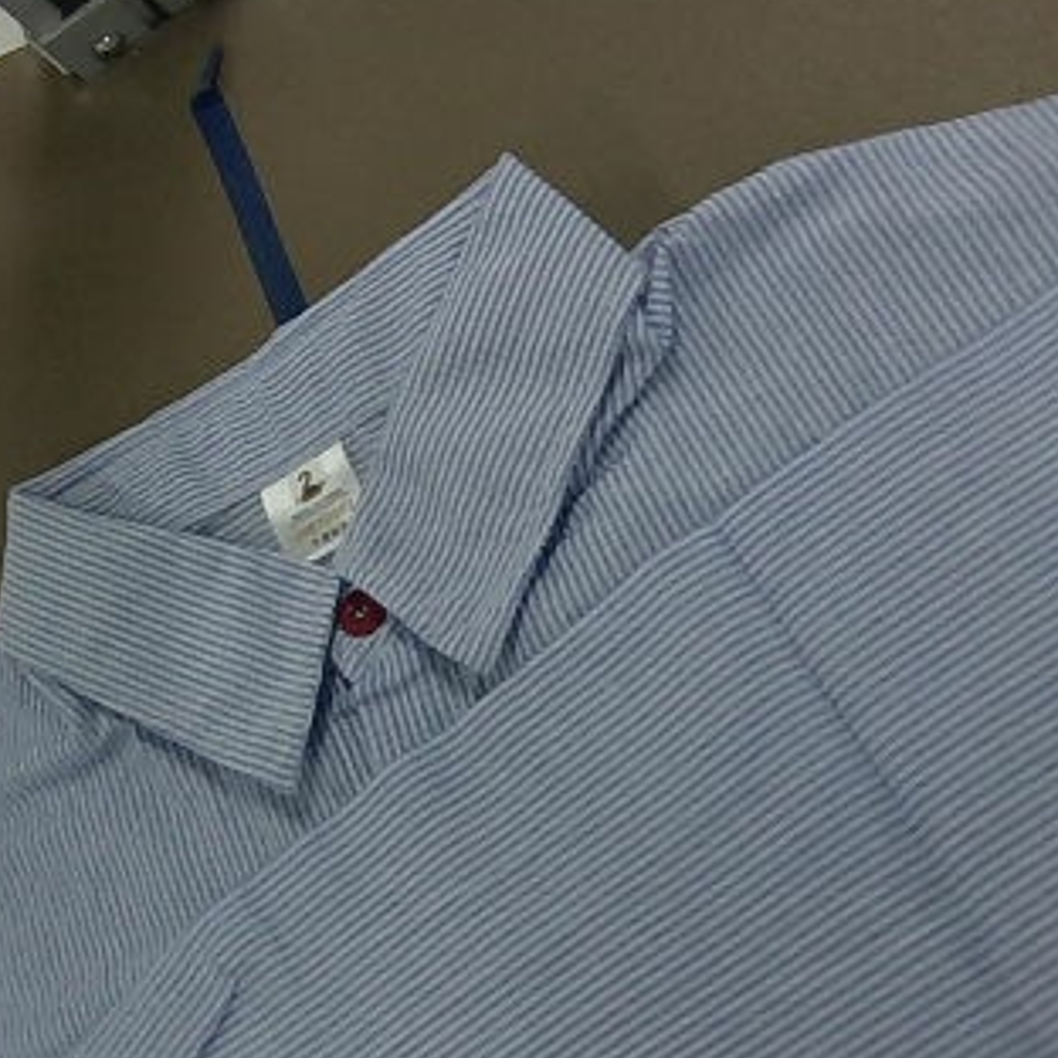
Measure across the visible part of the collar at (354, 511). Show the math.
True size ≈ 17.4 cm
Opposite edges: (84, 694), (666, 302)
Apparent size = √((666 − 84)² + (694 − 302)²) = 702 px
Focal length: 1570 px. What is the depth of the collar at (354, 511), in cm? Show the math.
Depth = focal length × true size ÷ apparent size = 1570 × 17.4 ÷ 702 = 38.9 cm
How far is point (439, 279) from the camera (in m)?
0.387
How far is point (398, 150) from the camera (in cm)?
41.2
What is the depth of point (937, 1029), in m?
0.295
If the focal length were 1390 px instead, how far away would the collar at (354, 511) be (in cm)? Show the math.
Depth = focal length × true size ÷ apparent size = 1390 × 17.4 ÷ 702 = 34.5 cm
